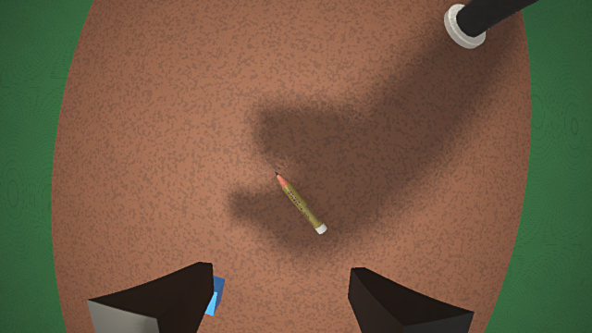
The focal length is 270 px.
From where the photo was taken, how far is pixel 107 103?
0.400 meters

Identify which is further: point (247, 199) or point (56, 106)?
point (56, 106)

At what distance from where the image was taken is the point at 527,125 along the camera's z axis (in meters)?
0.408

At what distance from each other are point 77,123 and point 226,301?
0.438 m

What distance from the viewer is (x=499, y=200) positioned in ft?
1.344

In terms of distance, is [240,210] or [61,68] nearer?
[240,210]

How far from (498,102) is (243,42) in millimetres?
479

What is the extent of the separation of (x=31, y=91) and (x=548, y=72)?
3848 millimetres

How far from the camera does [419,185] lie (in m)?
0.407

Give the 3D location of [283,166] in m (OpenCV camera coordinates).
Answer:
(-0.019, 0.001, 0.405)

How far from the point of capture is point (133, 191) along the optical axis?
40.3 cm

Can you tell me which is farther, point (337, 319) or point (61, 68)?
point (61, 68)

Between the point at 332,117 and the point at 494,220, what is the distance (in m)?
0.367

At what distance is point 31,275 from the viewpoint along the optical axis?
1.284 m

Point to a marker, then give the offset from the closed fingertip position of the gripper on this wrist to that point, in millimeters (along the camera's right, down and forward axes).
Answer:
(302, 204), offset (16, 1, 272)

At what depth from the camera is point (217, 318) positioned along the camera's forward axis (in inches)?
16.09

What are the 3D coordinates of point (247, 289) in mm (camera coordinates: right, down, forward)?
(-80, 203, 408)

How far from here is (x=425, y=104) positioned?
405mm
